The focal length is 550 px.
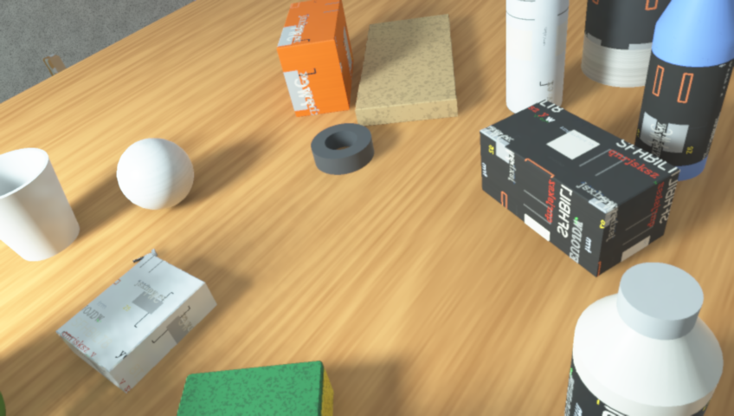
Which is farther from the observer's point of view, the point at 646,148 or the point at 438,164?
the point at 438,164

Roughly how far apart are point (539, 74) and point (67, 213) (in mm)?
449

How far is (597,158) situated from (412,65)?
0.287 meters

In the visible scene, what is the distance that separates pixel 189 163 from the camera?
51.3 cm

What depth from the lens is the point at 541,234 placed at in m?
0.422

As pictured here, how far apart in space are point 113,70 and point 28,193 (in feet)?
1.326

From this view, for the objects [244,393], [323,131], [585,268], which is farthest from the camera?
[323,131]

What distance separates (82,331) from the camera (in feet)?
1.282

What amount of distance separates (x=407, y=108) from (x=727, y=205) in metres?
0.290

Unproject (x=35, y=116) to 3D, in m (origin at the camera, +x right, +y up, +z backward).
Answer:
(-0.439, 0.121, -0.733)

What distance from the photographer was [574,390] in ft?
0.877

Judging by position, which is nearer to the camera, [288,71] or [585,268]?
[585,268]

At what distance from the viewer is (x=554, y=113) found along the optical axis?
43.3cm

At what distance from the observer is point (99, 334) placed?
0.386 metres

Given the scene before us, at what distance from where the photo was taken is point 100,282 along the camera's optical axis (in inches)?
18.41

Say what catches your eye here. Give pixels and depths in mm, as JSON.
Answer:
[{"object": "box", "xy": [317, 57], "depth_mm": 570}, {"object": "ball", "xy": [155, 173], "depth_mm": 486}]

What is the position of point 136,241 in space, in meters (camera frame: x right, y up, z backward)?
(-0.209, -0.030, -0.501)

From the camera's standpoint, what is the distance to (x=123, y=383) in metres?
0.373
